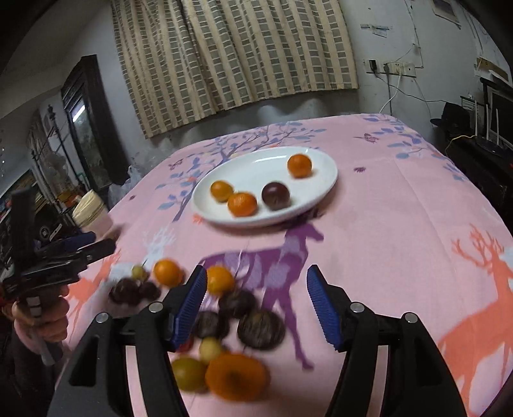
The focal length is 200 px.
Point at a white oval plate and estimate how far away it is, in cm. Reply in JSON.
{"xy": [250, 171], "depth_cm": 41.5}
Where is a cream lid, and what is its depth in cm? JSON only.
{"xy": [91, 204], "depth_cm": 30.6}
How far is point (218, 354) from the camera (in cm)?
13.5
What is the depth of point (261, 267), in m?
0.221
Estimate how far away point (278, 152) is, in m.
0.419
